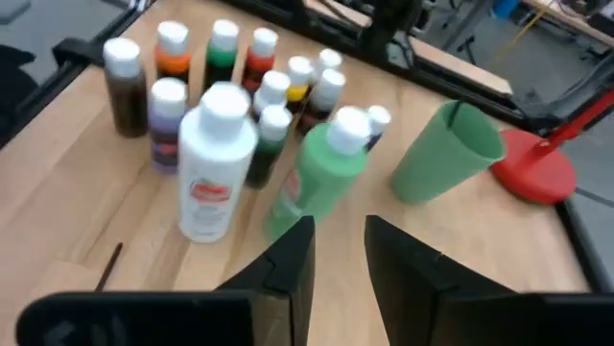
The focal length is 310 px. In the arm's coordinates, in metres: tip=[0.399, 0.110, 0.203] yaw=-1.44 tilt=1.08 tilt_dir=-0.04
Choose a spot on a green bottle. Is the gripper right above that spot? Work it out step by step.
Green bottle: pixel (331, 160)
Spot straight below the gripper: below the picture
Error right in the picture ~ 0.024 m
Error up in the picture ~ 0.091 m
Picture right, in the arm's axes = (cos(yaw), sin(yaw)) = (cos(-1.44), sin(-1.44)) = (0.130, -0.991)
Picture up, in the arm's axes = (-sin(yaw), cos(yaw)) = (0.991, 0.130)
Move = error right * picture right + error up * picture up = 0.024 * (0.130, -0.991) + 0.091 * (0.991, 0.130) = (0.093, -0.012) m
New position = tip + move = (0.399, 0.110) + (0.093, -0.012) = (0.492, 0.098) m
Length of the move = sqrt(0.093**2 + (-0.012)**2) = 0.094 m
Lined up (within 0.02 m)? 0.094 >= 0.02, so no
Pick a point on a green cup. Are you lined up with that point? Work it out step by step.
Green cup: pixel (457, 147)
Spot straight below the gripper: below the picture
Error right in the picture ~ 0.170 m
Error up in the picture ~ 0.164 m
Picture right, in the arm's axes = (cos(yaw), sin(yaw)) = (cos(-1.44), sin(-1.44)) = (0.130, -0.991)
Picture up, in the arm's axes = (-sin(yaw), cos(yaw)) = (0.991, 0.130)
Move = error right * picture right + error up * picture up = 0.170 * (0.130, -0.991) + 0.164 * (0.991, 0.130) = (0.185, -0.147) m
New position = tip + move = (0.399, 0.110) + (0.185, -0.147) = (0.584, -0.037) m
Length of the move = sqrt(0.185**2 + (-0.147)**2) = 0.236 m
Lined up (within 0.02 m)? 0.236 >= 0.02, so no
